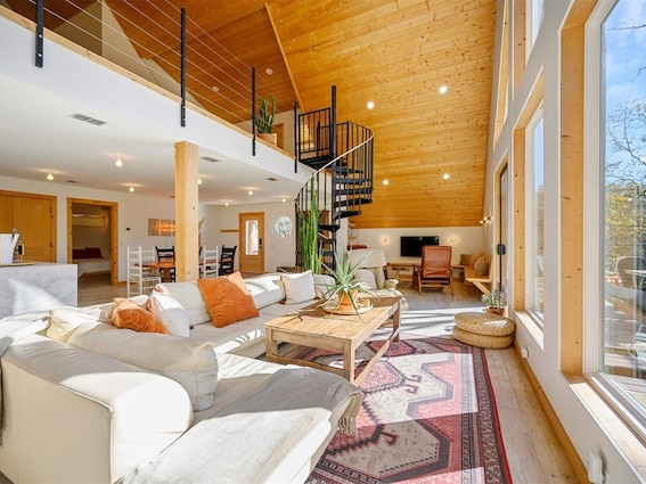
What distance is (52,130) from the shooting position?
3100 mm

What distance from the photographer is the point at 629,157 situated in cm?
148

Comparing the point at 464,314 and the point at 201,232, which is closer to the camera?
the point at 464,314

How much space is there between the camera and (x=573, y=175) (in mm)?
1777

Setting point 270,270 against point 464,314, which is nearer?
point 464,314

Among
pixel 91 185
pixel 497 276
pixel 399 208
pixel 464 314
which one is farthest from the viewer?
pixel 399 208

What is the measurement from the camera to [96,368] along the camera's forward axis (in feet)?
3.67

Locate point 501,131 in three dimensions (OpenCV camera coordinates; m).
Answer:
(2.58, -1.60, 4.63)

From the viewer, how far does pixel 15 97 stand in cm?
236

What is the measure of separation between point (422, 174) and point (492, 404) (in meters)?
5.86

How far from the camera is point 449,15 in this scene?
5004 millimetres

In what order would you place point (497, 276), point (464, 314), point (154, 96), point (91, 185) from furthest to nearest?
point (91, 185), point (497, 276), point (464, 314), point (154, 96)

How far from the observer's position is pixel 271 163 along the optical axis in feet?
16.6

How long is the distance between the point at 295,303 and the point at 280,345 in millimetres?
619

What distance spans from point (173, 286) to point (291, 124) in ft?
20.5

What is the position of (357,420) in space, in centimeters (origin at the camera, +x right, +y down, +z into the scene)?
(21, 114, 199)

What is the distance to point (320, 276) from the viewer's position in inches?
169

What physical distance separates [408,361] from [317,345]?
48.5 inches

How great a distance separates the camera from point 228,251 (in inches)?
292

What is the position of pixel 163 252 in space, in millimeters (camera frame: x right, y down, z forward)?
(-3538, 227, 6704)

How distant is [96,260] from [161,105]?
312 inches

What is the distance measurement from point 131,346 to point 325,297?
84.5 inches

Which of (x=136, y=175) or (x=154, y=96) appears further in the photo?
(x=136, y=175)
